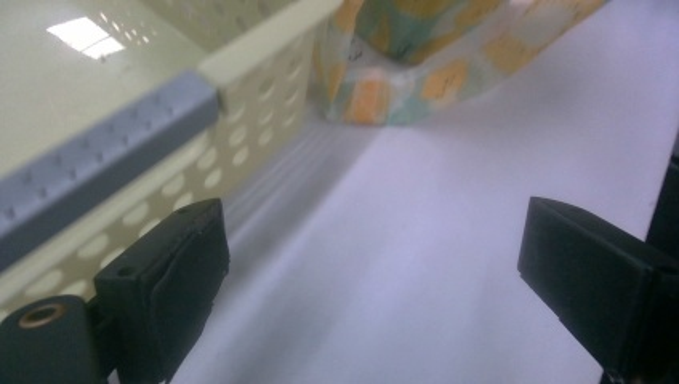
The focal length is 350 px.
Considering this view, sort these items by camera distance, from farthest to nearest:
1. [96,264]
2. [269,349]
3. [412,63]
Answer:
[412,63] → [269,349] → [96,264]

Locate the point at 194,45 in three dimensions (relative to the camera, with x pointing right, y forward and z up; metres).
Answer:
(-0.084, 0.201, 0.085)

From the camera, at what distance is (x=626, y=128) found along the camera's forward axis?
226 millimetres

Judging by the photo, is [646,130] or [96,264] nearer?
[96,264]

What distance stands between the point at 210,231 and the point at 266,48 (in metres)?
0.053

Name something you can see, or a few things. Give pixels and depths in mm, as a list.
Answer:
- bag (401, 79): 202 mm

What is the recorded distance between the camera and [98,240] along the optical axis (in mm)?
107

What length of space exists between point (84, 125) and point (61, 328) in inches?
5.94

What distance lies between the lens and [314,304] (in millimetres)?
147

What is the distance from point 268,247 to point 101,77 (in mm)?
130

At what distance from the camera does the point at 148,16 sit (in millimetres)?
206

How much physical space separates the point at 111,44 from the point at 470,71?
202 mm

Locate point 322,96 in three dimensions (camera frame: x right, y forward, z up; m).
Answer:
(-0.009, 0.192, 0.053)

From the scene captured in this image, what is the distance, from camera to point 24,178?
6.8cm

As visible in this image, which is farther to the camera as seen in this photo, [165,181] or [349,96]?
[349,96]

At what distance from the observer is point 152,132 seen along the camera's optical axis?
0.079 meters

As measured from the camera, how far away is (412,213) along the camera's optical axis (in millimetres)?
174

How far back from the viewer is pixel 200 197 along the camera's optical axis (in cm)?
14.4
